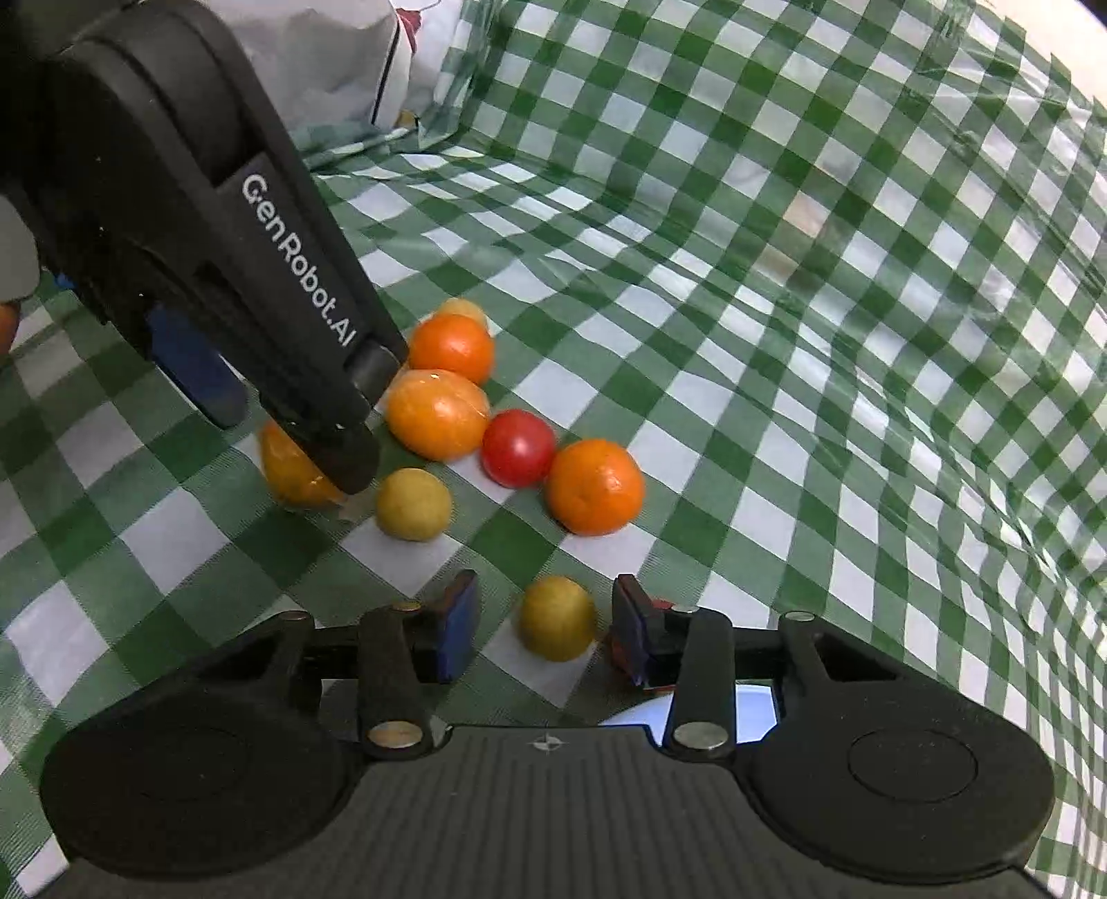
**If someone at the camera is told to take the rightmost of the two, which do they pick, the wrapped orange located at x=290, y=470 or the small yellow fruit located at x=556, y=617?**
The small yellow fruit.

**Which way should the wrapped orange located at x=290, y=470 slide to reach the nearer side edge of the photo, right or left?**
Left.

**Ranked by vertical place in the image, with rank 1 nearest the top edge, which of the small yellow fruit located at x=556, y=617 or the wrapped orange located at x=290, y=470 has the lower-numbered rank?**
The wrapped orange.

